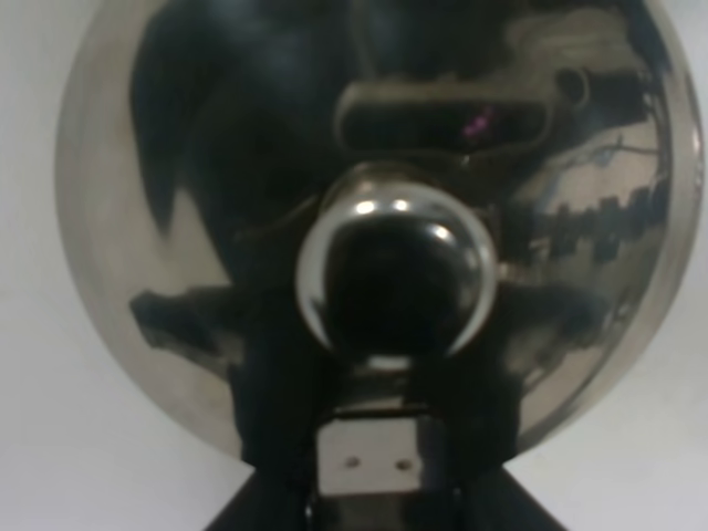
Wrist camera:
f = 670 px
Q: Tell me if pixel column 659, row 487 is beyond 5.7 in from the camera. Reply YES or NO.
A: YES.
Q: Estimate the distance from the camera to pixel column 569, row 462. Give it in inches. Number only.
A: 9.3
Q: the depth at pixel column 636, row 470 (inches)? Number only.
A: 8.7
Q: What's the depth to pixel column 673, row 361 (inches)? Number only.
A: 7.8
Q: For this image, determine the depth of pixel column 647, row 476. Give it in inches. Number only.
A: 8.7
Q: What's the camera depth reading for pixel column 666, row 446 (inches)? Number only.
A: 8.3
Q: please estimate depth for pixel column 655, row 393
Give it in inches. Number only.
A: 8.1
